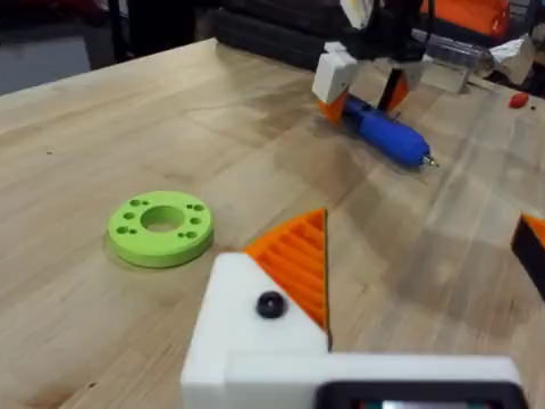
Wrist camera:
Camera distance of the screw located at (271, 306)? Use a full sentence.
The screw located at (271, 306) sits 0.132 m from the camera.

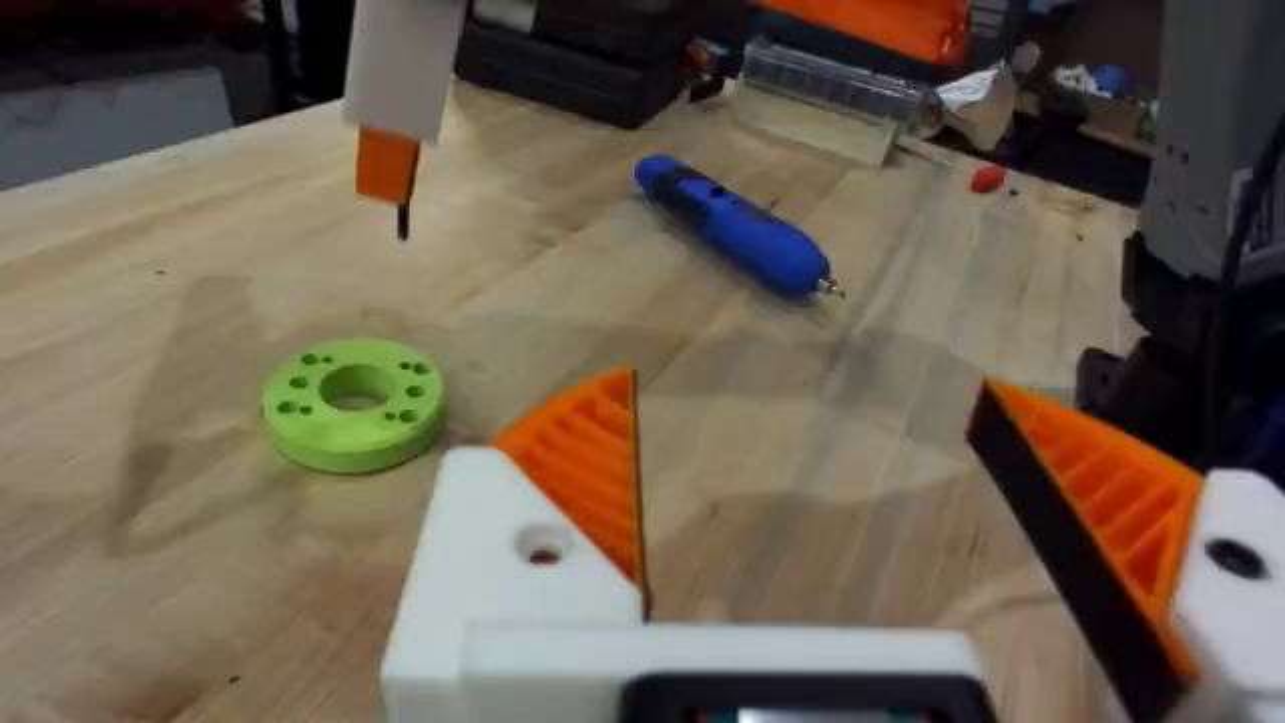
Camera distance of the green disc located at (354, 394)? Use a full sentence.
The green disc located at (354, 394) sits 0.395 m from the camera.

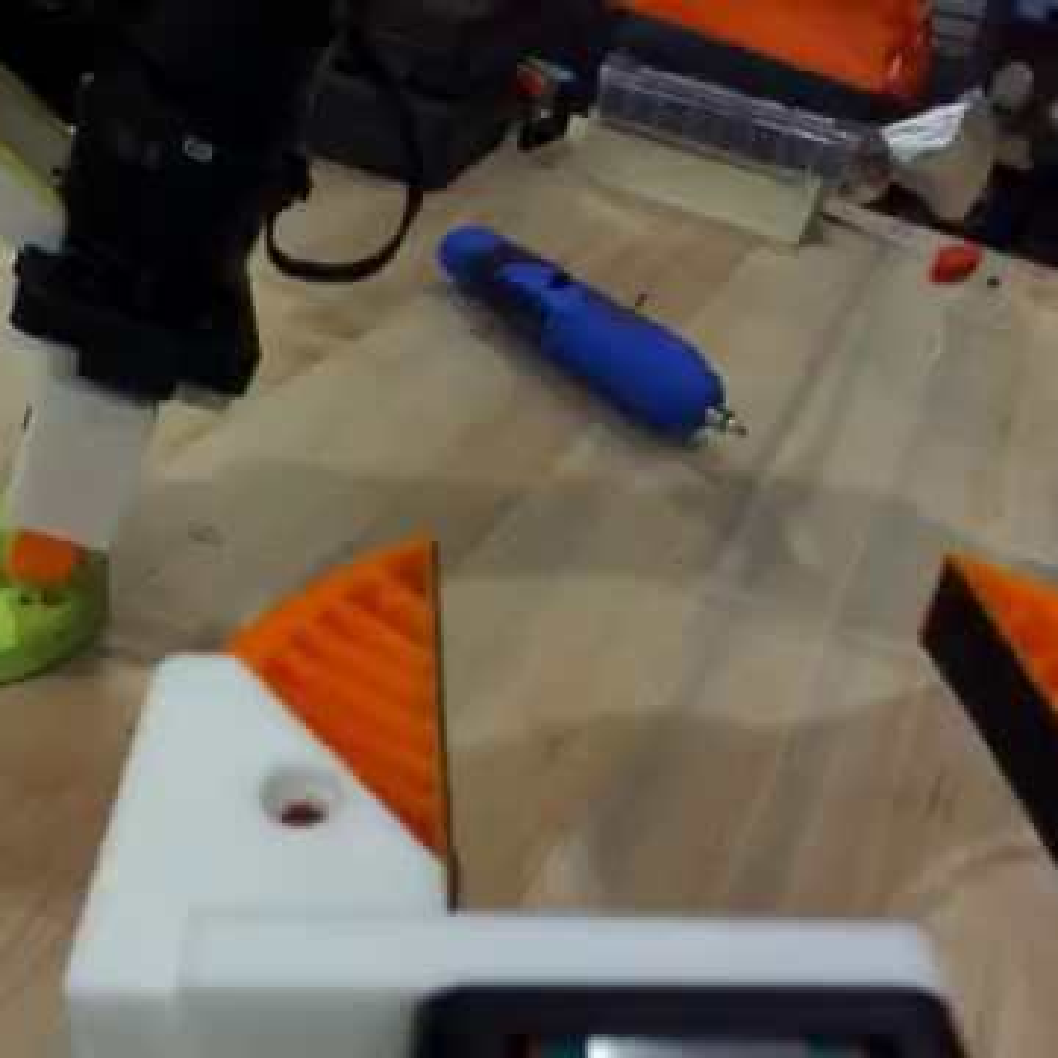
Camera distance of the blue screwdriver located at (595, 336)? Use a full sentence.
The blue screwdriver located at (595, 336) sits 0.559 m from the camera.

